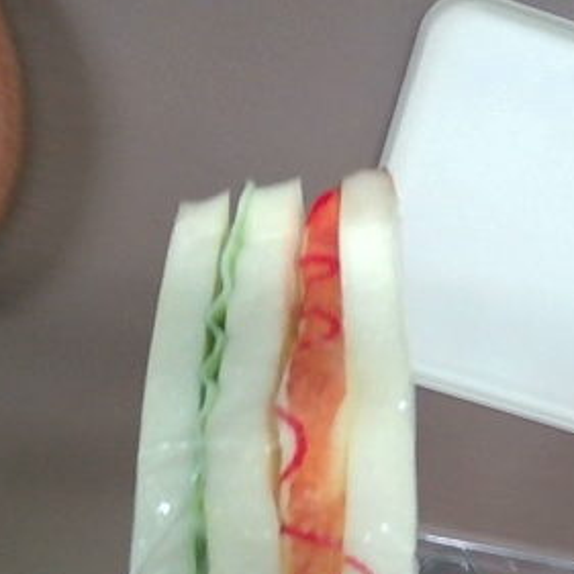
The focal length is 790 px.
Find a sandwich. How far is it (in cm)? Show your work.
Location: (274, 544)
Edges: (137, 509), (415, 509)
Span in the image = 415 − 137 = 278 px
Real span ≈ 4.8 cm
Depth = focal length × real span / span in the image = 790 × 4.8 / 278 = 13.6 cm
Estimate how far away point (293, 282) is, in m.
0.15
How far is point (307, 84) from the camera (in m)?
0.55
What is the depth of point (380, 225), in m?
0.16
